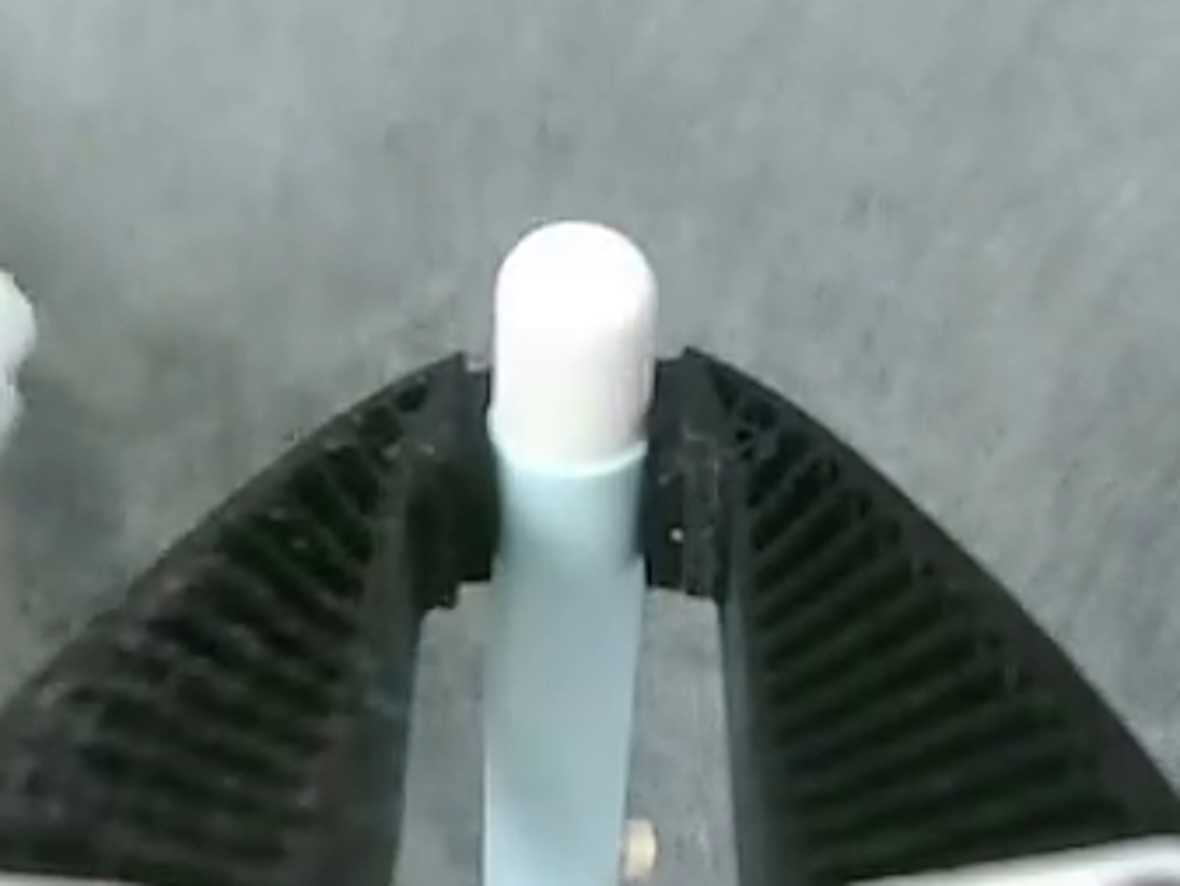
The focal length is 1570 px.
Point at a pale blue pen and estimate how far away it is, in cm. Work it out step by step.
Location: (561, 607)
Edge pixels: (488, 638), (639, 640)
Size in the image = sqrt((639 - 488)^2 + (640 - 638)^2) = 151 px
True size ≈ 1.3 cm
Distance from the camera = focal length * true size / size in the image = 1570 * 1.3 / 151 = 13.5 cm
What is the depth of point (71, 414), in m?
0.289
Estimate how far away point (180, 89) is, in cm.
30.3
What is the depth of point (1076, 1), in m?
0.337
